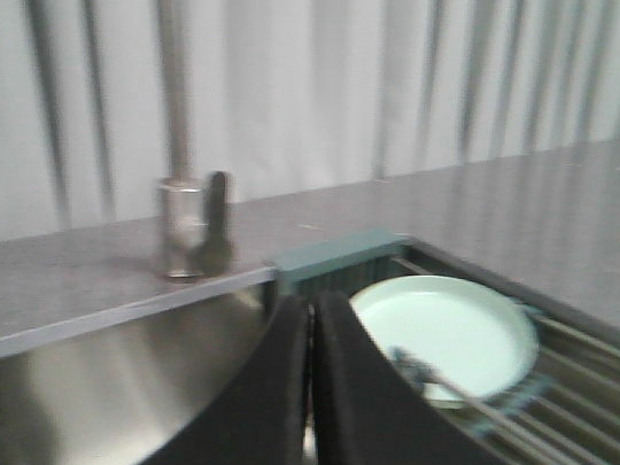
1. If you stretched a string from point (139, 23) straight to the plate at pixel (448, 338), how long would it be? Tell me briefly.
The vector from point (139, 23) to the plate at pixel (448, 338) has a length of 45.2 cm.
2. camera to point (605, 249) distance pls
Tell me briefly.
From the lens, point (605, 249) is about 72.1 cm away.
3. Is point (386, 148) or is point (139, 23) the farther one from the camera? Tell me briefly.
Ranking point (386, 148) and point (139, 23) by depth, the farther comes out as point (386, 148).
